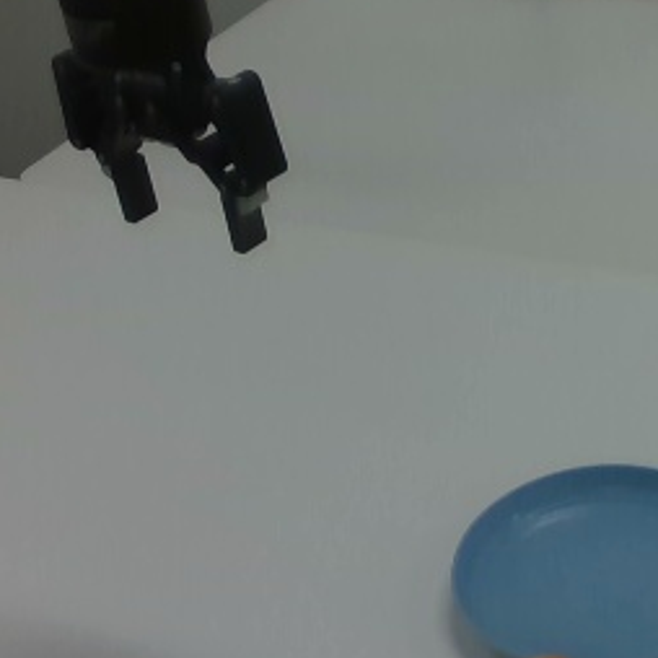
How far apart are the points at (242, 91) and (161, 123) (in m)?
0.05
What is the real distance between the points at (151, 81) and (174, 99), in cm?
1.8
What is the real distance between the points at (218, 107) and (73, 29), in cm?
8.7
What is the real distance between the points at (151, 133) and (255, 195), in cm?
6.8
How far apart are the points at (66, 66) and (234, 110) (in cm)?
12.9
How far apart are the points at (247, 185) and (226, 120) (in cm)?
3.8
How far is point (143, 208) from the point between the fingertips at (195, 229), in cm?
4.4
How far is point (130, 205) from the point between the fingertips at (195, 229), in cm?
4.6
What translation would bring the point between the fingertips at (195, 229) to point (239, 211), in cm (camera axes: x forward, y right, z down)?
-4.6, 3.3, -0.7
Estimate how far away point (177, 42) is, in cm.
82.6
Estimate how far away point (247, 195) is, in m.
0.86
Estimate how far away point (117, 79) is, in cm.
86.8
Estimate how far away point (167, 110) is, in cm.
84.9
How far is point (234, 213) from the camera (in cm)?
86.8
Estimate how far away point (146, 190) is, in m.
0.94
